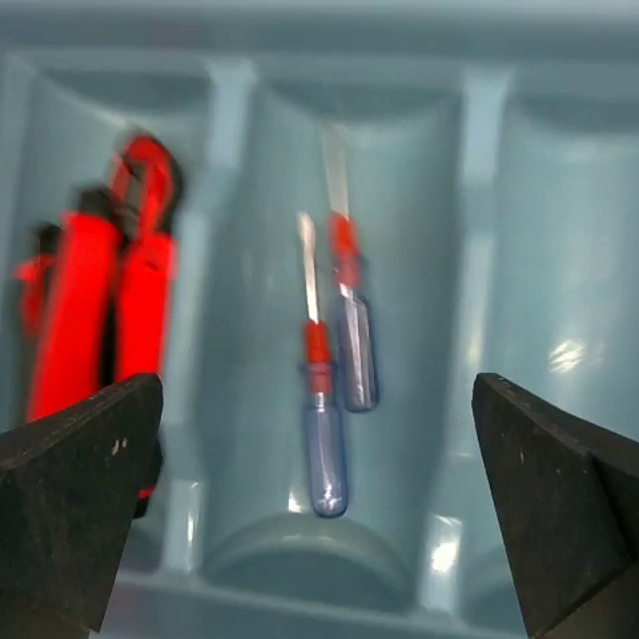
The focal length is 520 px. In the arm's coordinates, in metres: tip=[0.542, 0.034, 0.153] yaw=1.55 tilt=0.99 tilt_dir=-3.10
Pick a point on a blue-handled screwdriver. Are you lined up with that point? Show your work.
Blue-handled screwdriver: at (353, 312)
Where the gripper would land if lowered straight down: (347, 382)
Error right in the image ~ 0.003 m
Error up in the image ~ 0.037 m
Image right, in the arm's axes = (cos(yaw), sin(yaw)) = (cos(1.55), sin(1.55)) = (0.021, 1.000)
Image up, in the arm's axes = (-sin(yaw), cos(yaw)) = (-1.000, 0.021)
Move = error right * image right + error up * image up = 0.003 * (0.021, 1.000) + 0.037 * (-1.000, 0.021) = (-0.037, 0.004) m
Target = tip + move = (0.542, 0.034) + (-0.037, 0.004) = (0.505, 0.038) m
Length of the move = sqrt((-0.037)**2 + 0.004**2) = 0.037 m
Lined up (within 0.02 m)? 0.037 >= 0.02, so no
